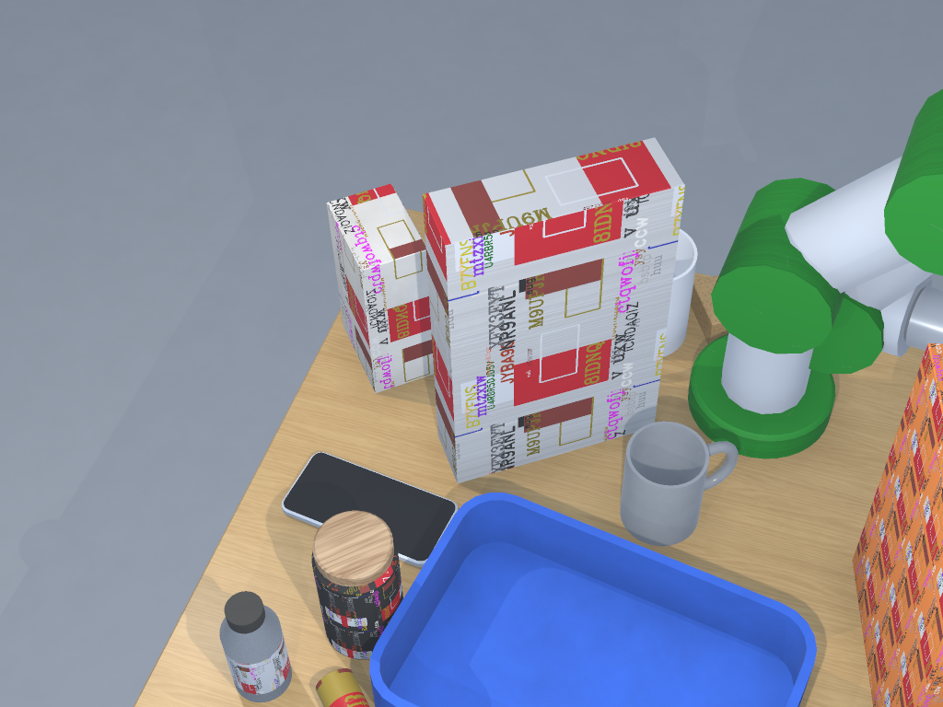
Assess if the surface at (366, 566) is at a larger distance from the camera than the phone at (372, 493). No
Give the depth of the jar at (356, 580) relative to the camera. Report lengths in feet. 3.6 ft.
Is it the surface at (438, 101) or the surface at (641, 360) that's farther from the camera? My answer is the surface at (438, 101).
The box at (382, 286) and the surface at (750, 171): which one is nearer to the camera? It looks like the box at (382, 286) is nearer.
The bottle at (255, 648): less than 1.8 ft from camera? No
How far off is the surface at (693, 459) from whoever took this picture? Report lengths in feet. Somewhere near 4.1 ft.
distance from camera to the surface at (412, 592)? Report lengths in feet. About 3.8 ft.
